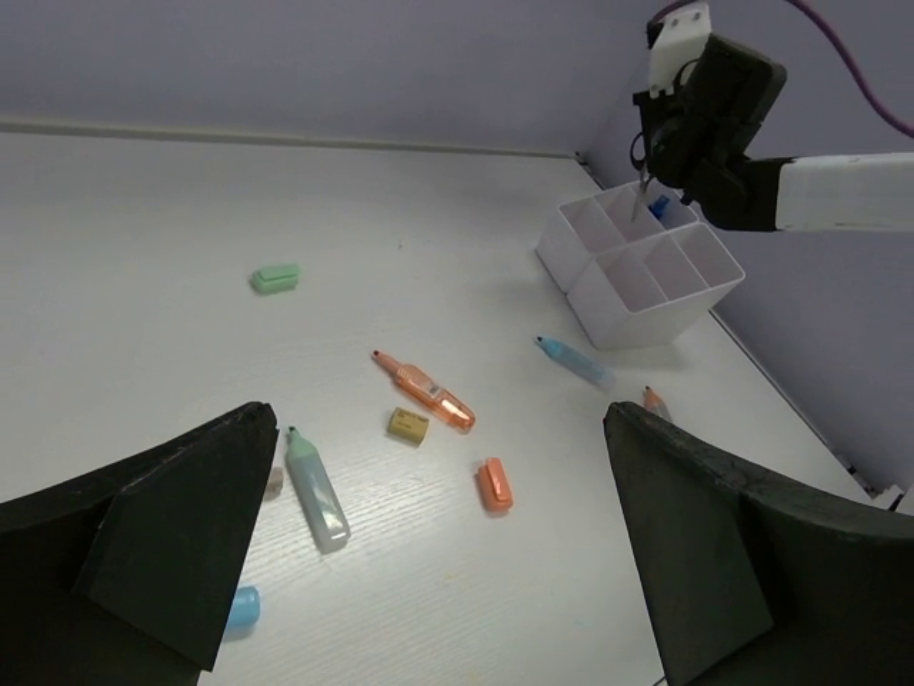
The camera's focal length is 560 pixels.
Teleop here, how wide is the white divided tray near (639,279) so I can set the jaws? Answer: 20.1 centimeters
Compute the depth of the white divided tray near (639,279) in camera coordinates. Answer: 66.7 centimeters
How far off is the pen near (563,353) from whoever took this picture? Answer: 63.3 centimeters
